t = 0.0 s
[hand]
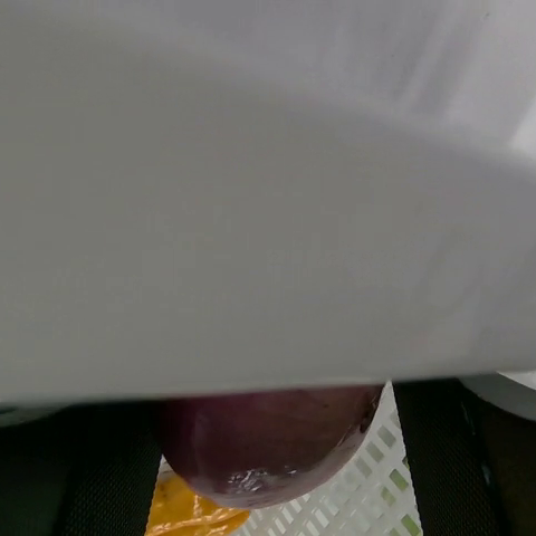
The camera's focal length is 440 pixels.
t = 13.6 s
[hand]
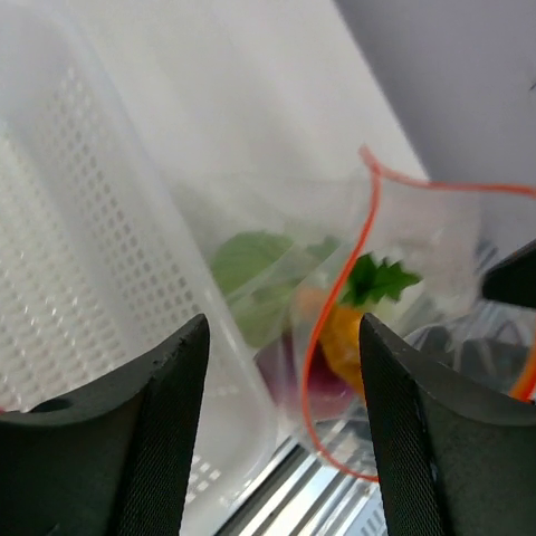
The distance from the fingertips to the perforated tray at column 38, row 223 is 26.0 cm.
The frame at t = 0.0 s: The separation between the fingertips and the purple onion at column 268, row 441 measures 6.3 cm.
